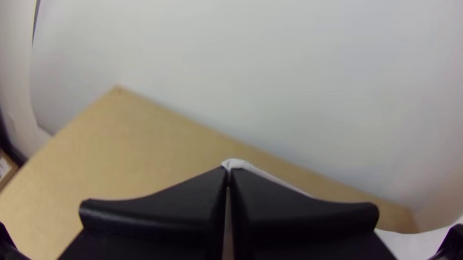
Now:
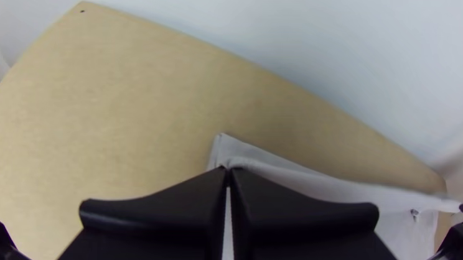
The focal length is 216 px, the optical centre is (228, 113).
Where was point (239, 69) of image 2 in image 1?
[211, 134]
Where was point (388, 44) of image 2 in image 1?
[304, 110]
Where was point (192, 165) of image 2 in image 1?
[185, 173]
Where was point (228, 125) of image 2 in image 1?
[204, 159]
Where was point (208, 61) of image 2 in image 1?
[194, 129]
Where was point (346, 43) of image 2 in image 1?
[275, 115]
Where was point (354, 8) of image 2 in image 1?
[275, 93]
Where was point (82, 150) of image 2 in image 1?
[130, 160]
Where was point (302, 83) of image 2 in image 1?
[252, 144]
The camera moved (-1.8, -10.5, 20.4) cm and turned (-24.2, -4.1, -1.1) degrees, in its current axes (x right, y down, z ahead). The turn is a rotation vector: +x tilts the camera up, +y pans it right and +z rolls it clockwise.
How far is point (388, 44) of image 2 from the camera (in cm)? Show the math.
In image 1: (304, 110)
Lens distortion: too large to triangulate
Depth ≈ 24.9 cm
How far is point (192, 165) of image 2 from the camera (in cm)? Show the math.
In image 1: (185, 173)
Lens distortion: small
Without the rotation = (185, 173) rotated by (24.2, 4.1, 1.1) degrees = (202, 79)
Parallax in y = 79 − 165 = -86 px
Pixels from centre = 79 − 113 = -34 px
Depth = (focal length × move down − pixels from centre × move ahead) / parallax = (216 × (-10.5) − (-34) × 20.4) / (-86) = (-2268 − (-693.6)) / (-86) = -1574.4 / (-86) = 18.3 cm
